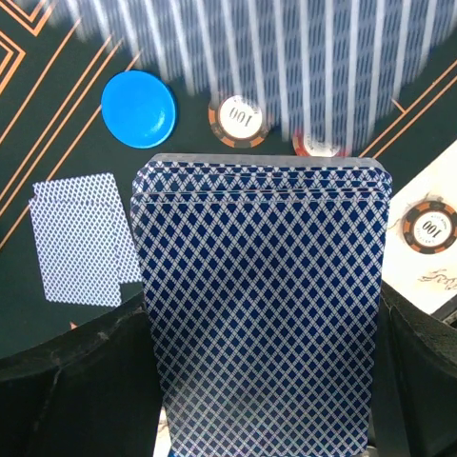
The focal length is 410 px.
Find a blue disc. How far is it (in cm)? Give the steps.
Pixel: (137, 97)
Opposite edges: (139, 70), (139, 148)
Apparent size = 148 - 70 = 78 px
Actual size ≈ 4.9 cm
Depth = focal length × actual size / apparent size = 410 × 4.9 / 78 = 25.8 cm
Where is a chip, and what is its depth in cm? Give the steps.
Pixel: (431, 223)
Opposite edges: (431, 201), (431, 253)
Apparent size = 253 - 201 = 52 px
Actual size ≈ 3.9 cm
Depth = focal length × actual size / apparent size = 410 × 3.9 / 52 = 30.8 cm
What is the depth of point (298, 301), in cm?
10.8
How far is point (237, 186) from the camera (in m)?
0.098
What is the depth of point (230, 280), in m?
0.106
